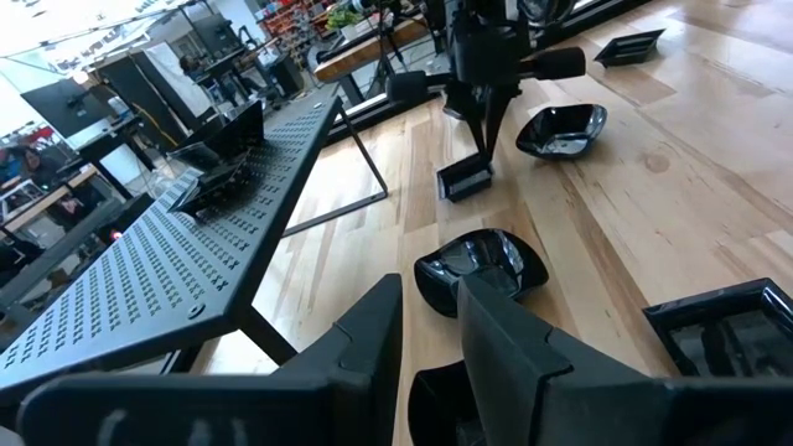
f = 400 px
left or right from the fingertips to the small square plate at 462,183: right
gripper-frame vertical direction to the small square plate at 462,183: down
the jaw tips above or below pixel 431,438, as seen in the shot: above
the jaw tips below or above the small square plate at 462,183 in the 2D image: below
